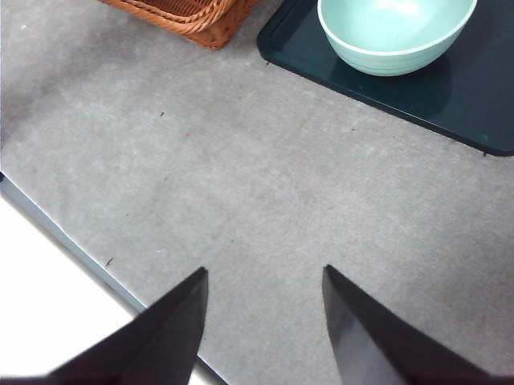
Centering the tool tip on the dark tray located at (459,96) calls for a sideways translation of 16 centimeters right.
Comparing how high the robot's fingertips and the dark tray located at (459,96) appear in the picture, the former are lower.
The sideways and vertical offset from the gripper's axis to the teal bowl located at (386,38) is 11 centimeters right and 8 centimeters up.
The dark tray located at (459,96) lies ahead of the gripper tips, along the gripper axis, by 21 centimeters.
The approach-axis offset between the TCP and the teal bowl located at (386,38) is 27 centimeters.
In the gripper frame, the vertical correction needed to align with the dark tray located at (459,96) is 4 centimeters up.
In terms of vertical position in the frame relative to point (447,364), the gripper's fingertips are further up.
